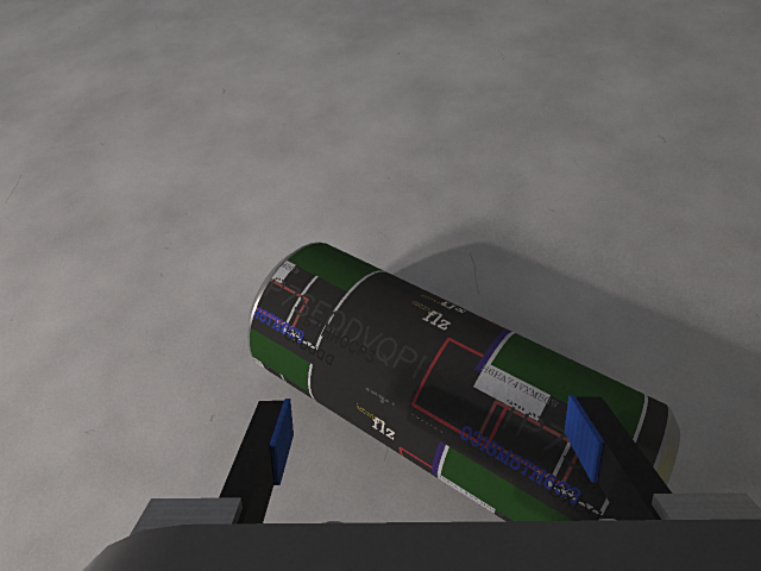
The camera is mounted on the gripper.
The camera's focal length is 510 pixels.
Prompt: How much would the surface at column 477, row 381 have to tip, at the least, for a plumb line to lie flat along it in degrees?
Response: 80

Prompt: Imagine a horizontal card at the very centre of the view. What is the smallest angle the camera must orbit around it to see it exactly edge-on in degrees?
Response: 53

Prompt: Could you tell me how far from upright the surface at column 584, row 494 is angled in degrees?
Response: 51

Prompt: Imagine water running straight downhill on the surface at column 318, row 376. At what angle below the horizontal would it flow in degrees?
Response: 62

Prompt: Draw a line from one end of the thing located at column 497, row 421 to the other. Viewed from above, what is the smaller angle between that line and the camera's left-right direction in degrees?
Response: 34

